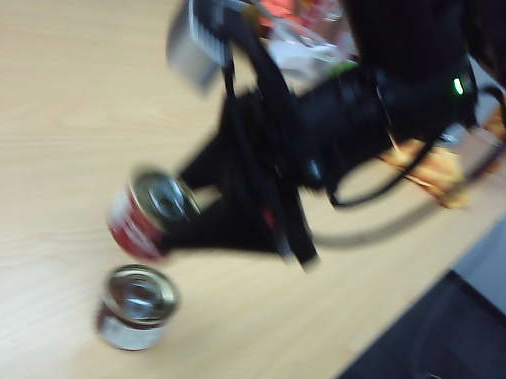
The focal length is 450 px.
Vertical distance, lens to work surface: 30 centimeters
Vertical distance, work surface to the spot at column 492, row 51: 28 centimeters
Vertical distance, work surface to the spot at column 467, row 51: 28 centimeters
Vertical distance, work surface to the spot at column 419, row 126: 23 centimeters
